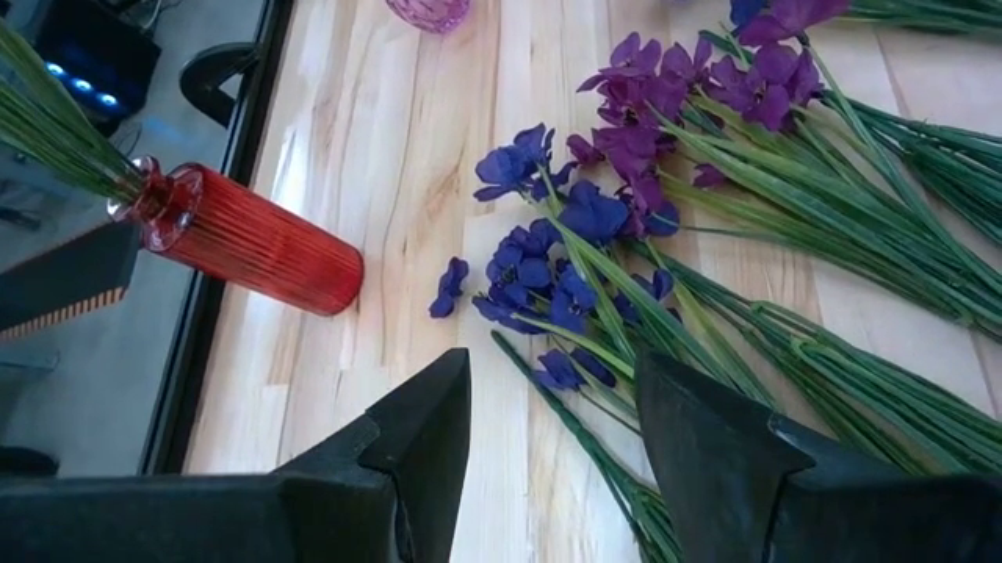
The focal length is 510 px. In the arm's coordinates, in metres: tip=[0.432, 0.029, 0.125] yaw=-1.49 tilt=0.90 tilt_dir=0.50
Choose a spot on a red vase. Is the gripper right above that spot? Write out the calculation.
Red vase: pixel (252, 241)
Going straight down, the gripper lands at: (671, 449)
Error right in the image ≈ -0.188 m
Error up in the image ≈ 0.111 m
Image right, in the arm's axes = (cos(yaw), sin(yaw)) = (cos(-1.49), sin(-1.49)) = (0.081, -0.997)
Image up, in the arm's axes = (-sin(yaw), cos(yaw)) = (0.997, 0.081)
Move = error right × image right + error up × image up = -0.188 × (0.081, -0.997) + 0.111 × (0.997, 0.081) = (0.095, 0.196) m
Goal = tip + move = (0.432, 0.029) + (0.095, 0.196) = (0.527, 0.225) m
Distance to move = √(0.095² + 0.196²) = 0.218 m
Lined up (within 0.02 m)? 0.218 ≥ 0.02, so no
